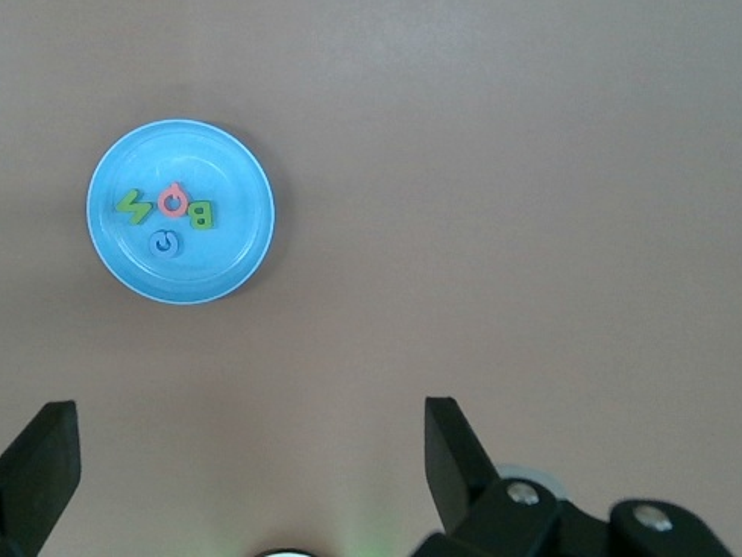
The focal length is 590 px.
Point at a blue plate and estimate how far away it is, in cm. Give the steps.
Location: (181, 196)
Edge pixels: (87, 211), (273, 211)
Apparent span = 273 - 87 = 186 px
Actual span ≈ 19.7 cm
Depth = focal length × actual span / apparent span = 590 × 19.7 / 186 = 62.5 cm
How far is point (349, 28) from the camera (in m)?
0.608
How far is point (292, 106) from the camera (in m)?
0.622
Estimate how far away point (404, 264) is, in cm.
64.5
